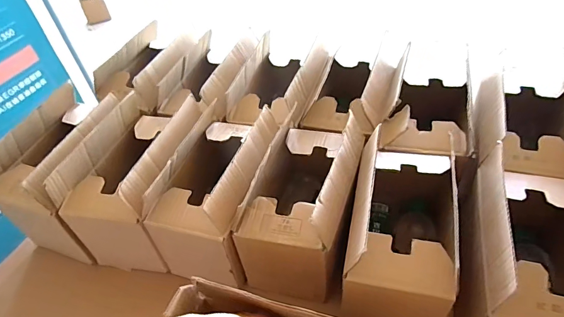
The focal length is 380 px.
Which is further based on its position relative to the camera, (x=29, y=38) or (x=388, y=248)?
(x=29, y=38)

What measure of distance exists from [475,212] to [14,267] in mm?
774

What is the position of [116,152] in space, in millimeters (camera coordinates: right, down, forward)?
(-284, -10, 643)

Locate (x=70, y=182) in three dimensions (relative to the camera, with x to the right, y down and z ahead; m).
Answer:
(-0.318, 0.036, 0.565)

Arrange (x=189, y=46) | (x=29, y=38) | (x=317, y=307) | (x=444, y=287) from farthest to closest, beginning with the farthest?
(x=29, y=38), (x=189, y=46), (x=317, y=307), (x=444, y=287)

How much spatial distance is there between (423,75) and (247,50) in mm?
337

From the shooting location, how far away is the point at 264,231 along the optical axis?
514 mm

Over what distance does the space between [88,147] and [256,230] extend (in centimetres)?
29.7

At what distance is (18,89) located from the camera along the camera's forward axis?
885 millimetres

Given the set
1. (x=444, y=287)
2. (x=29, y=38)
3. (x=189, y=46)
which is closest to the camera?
(x=444, y=287)

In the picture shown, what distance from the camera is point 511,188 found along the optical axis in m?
0.521

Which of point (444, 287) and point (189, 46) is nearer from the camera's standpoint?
point (444, 287)

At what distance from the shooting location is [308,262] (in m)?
0.626

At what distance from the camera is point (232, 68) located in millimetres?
696

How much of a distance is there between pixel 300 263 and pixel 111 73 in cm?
51.8

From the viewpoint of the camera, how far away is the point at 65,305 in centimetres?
66.0

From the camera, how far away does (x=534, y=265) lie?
0.410m

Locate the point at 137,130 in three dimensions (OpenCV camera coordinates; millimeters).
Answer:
(-254, -49, 660)

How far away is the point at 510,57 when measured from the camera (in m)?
0.714

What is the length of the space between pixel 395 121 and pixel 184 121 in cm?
34.0

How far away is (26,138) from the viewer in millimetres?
624

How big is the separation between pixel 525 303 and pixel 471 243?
123 mm

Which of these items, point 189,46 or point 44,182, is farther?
point 189,46
